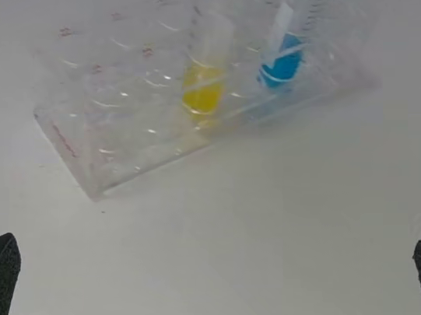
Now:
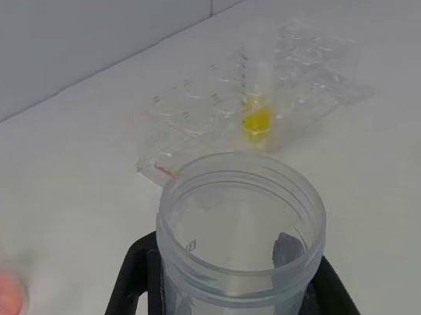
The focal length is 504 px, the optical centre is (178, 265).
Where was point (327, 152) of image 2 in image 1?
[281, 159]
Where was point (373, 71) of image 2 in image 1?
[380, 59]
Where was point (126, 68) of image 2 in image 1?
out of view
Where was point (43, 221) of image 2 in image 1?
out of view
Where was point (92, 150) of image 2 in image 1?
out of view
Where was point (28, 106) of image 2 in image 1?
out of view
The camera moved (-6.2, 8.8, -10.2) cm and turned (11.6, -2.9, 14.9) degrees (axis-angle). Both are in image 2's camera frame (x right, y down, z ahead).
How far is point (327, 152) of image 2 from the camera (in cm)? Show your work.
Match in image 1: (281, 159)
Lens distortion: small
Without the rotation = (281, 159) rotated by (-11.6, 2.9, -14.9) degrees = (287, 235)
Disparity in y = 235 - 152 = 83 px
Pixels from centre = 235 - 265 = -30 px
Depth = (focal length · move down - pixels from centre · move ahead) / disparity = (504 · 8.8 - (-30) · (-10.2)) / 83 = (4435.2 - 306) / 83 = 4129.2 / 83 = 49.7 cm
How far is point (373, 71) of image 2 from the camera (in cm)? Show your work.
Match in image 1: (380, 59)
Lens distortion: small
Without the rotation = (380, 59) rotated by (-11.6, 2.9, -14.9) degrees = (351, 122)
Disparity in y = 122 - 71 = 51 px
Pixels from centre = 122 - 265 = -143 px
Depth = (focal length · move down - pixels from centre · move ahead) / disparity = (504 · 8.8 - (-143) · (-10.2)) / 51 = (4435.2 - 1458.6) / 51 = 2976.6 / 51 = 58.4 cm
